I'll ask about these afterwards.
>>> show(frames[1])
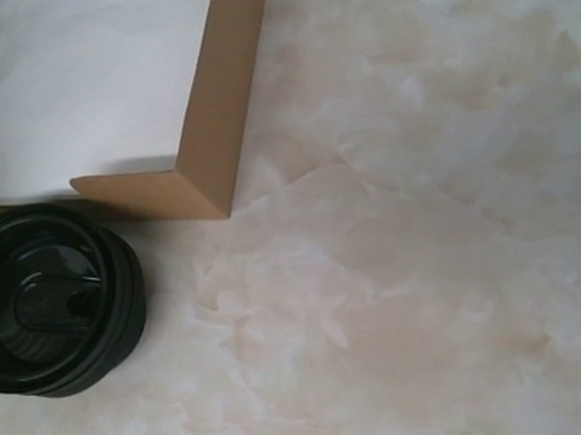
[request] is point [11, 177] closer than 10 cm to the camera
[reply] Nope
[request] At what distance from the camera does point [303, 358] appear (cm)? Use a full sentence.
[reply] Point [303, 358] lies at roughly 26.2 cm from the camera.
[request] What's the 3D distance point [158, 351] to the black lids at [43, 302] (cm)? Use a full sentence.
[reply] The black lids at [43, 302] lie at a distance from point [158, 351] of about 6.0 cm.
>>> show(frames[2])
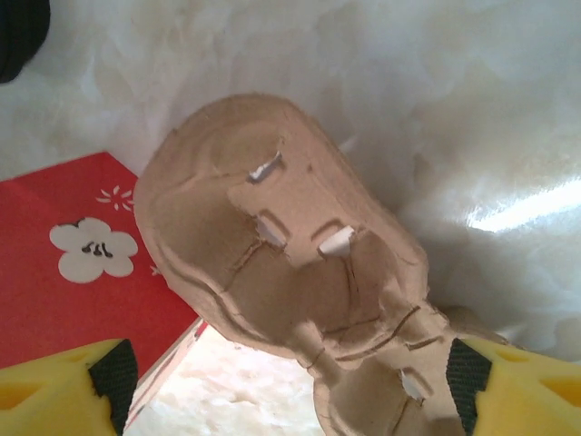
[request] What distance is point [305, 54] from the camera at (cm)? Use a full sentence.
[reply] From the viewpoint of this photo, point [305, 54] is 14.1 cm away.
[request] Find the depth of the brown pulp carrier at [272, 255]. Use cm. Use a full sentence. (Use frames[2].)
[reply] The estimated depth of the brown pulp carrier at [272, 255] from the camera is 17.6 cm.
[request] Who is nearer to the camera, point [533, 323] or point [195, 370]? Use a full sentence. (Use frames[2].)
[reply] From the camera's viewpoint, the closer of point [533, 323] and point [195, 370] is point [533, 323].
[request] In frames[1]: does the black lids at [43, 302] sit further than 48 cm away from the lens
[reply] Nope
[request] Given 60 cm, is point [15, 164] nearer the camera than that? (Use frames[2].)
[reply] Yep
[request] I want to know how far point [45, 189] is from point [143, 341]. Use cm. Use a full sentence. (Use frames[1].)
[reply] The distance of point [45, 189] from point [143, 341] is about 9.8 cm.
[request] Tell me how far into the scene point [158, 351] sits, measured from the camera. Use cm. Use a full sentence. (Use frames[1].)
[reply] The depth of point [158, 351] is 28.8 cm.
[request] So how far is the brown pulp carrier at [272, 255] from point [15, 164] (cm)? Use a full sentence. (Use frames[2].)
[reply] The distance from the brown pulp carrier at [272, 255] to point [15, 164] is 20.4 cm.
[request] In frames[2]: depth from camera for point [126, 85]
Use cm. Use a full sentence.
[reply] From the look of it, point [126, 85] is 18.1 cm from the camera.
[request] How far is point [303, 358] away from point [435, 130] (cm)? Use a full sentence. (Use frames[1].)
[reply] The distance from point [303, 358] to point [435, 130] is 12.9 cm.
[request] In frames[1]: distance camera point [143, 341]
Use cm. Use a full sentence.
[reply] From where the picture was taken, point [143, 341] is about 29.3 cm away.
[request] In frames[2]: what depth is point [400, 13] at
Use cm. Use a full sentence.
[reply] The picture puts point [400, 13] at a depth of 12.3 cm.
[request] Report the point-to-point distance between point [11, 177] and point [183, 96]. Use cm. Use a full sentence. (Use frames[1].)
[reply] Measured point to point, point [11, 177] and point [183, 96] are 10.8 cm apart.
